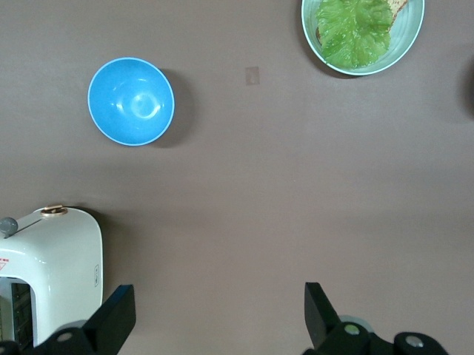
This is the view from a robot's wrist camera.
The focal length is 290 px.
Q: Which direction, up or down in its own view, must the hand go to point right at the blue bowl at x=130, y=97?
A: up
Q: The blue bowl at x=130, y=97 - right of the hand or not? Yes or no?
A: no
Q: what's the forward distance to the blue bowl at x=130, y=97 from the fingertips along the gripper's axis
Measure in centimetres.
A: around 33.6 cm
